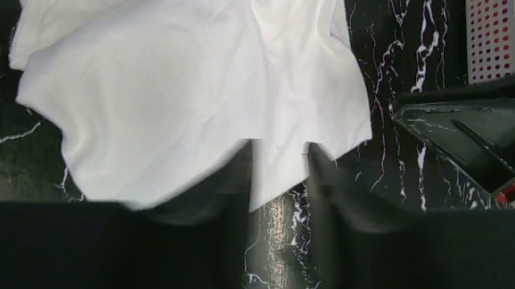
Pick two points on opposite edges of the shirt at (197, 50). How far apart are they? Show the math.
Physical span ~ 25.0 cm
Edge pixels: (9, 58), (349, 45)
Apparent span = sqrt((349 - 9)**2 + (58 - 45)**2) = 340 px
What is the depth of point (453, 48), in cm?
48.7
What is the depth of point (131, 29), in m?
0.205
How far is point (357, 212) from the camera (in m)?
0.078
